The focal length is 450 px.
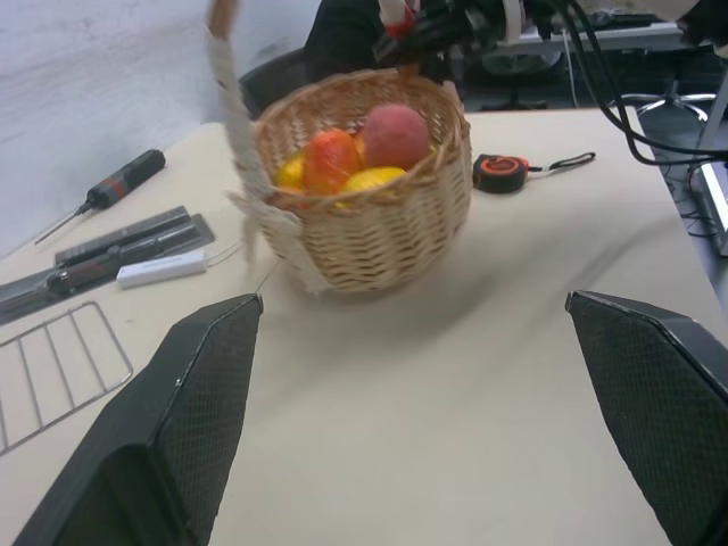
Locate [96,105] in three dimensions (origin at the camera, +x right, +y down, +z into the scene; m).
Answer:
(-0.423, -0.269, 0.704)

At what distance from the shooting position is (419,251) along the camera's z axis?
351mm

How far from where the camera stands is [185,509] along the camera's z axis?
0.062 metres

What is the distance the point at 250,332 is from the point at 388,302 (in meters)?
0.320

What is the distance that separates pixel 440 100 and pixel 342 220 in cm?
15.4

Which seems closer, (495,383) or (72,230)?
(495,383)

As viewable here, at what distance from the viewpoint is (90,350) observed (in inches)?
16.94

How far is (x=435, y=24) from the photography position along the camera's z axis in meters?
0.360

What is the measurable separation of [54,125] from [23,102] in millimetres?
45

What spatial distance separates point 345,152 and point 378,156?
0.028m

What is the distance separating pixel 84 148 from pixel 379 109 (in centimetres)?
54.8

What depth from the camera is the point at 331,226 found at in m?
0.314

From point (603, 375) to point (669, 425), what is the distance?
0.067ft

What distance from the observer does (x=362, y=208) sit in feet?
0.997

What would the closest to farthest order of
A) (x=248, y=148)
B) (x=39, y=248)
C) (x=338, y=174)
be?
(x=248, y=148) → (x=338, y=174) → (x=39, y=248)

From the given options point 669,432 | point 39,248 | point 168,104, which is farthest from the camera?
point 168,104

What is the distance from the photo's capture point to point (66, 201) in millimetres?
672

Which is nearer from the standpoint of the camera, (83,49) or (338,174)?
(338,174)

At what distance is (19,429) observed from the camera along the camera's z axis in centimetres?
36.4

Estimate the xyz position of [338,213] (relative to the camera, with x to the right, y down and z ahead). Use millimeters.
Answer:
(-17, -42, 305)

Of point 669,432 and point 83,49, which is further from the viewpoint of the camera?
point 83,49

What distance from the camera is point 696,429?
0.064 metres

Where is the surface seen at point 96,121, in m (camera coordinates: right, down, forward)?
(-0.424, -0.244, 0.705)
